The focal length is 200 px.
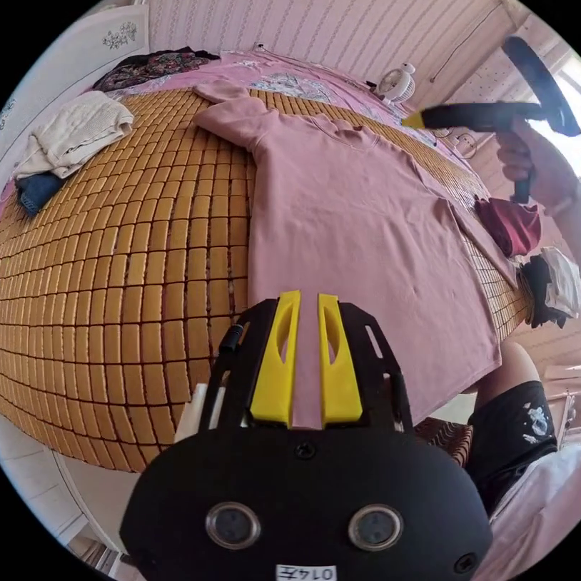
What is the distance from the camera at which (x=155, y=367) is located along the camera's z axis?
159 millimetres

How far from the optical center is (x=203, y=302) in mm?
192

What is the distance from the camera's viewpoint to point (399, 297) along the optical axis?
0.808 ft

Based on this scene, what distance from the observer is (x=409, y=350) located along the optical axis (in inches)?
8.83

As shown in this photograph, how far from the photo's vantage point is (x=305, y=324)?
0.676 ft

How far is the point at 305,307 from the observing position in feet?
0.696

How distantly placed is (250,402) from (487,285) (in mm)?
588

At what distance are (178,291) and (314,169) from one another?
27.6 centimetres

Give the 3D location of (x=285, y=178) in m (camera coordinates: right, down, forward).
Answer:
(-0.010, -0.166, 0.272)

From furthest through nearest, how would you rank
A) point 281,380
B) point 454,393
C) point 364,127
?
point 364,127 > point 454,393 > point 281,380

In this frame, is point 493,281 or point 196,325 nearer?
point 196,325

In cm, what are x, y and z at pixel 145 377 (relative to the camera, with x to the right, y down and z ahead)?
(-13.9, 8.1, 15.3)

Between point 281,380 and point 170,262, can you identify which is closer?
point 281,380

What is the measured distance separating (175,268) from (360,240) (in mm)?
237

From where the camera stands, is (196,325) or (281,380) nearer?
(281,380)

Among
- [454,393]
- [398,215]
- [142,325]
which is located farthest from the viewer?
[398,215]

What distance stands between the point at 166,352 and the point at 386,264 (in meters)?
0.288

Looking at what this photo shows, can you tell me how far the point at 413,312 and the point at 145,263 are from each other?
0.341 m

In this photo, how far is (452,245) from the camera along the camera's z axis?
13.04 inches

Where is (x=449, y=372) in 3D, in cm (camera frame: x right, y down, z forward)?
(24.0, 12.7, 22.9)

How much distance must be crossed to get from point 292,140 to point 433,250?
337 millimetres

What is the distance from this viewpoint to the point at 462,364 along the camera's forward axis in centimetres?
23.9

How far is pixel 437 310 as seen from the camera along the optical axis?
0.257m
